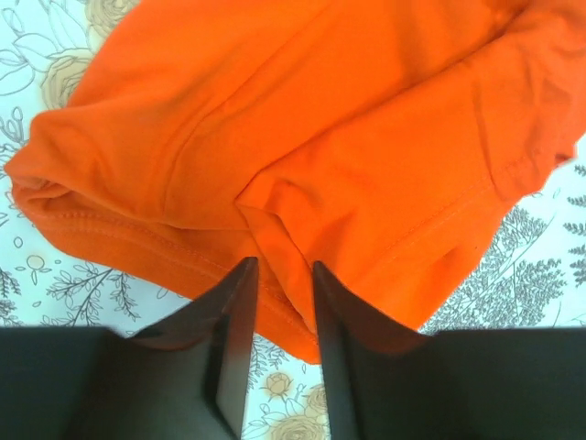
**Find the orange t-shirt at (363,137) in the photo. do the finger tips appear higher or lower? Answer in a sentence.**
In the photo, the finger tips appear lower than the orange t-shirt at (363,137).

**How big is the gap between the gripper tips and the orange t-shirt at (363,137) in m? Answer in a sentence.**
The Euclidean distance from the gripper fingertips to the orange t-shirt is 0.078m.

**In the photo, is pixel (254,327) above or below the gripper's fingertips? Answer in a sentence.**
Pixel (254,327) appears below the gripper's fingertips in the photo.

